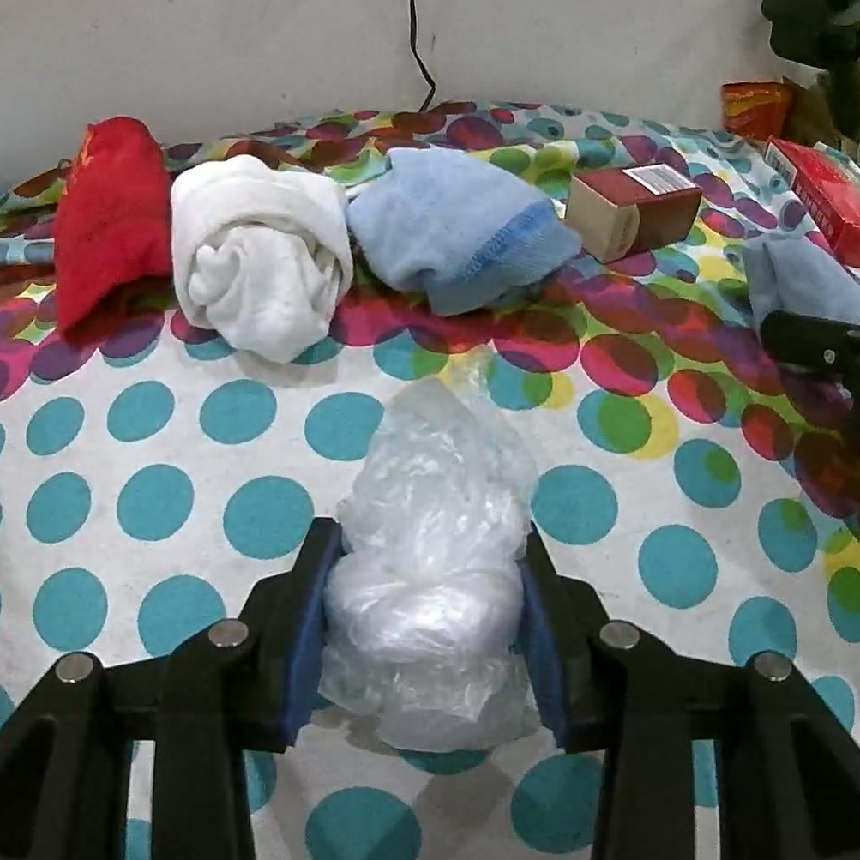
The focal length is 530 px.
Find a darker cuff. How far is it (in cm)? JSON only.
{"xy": [508, 260], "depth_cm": 14.9}
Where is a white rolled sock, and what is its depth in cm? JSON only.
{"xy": [257, 255], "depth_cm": 14.0}
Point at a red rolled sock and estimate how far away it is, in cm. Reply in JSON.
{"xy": [111, 221], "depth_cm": 16.0}
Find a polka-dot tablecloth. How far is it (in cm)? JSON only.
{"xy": [87, 514], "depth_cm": 12.8}
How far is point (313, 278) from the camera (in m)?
0.151
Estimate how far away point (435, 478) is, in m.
0.106
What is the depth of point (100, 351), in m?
0.168
